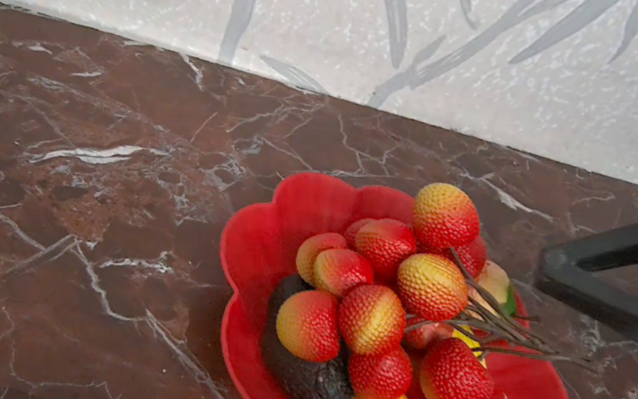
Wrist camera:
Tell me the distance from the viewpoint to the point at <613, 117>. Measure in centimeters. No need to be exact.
75

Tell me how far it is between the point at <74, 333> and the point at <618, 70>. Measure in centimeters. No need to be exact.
68

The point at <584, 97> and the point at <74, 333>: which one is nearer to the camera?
point at <74, 333>

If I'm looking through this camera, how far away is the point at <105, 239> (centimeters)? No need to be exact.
38

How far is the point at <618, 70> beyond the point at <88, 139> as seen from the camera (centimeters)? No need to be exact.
27

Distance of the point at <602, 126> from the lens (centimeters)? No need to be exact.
76

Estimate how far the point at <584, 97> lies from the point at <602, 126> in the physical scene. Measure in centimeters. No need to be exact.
6

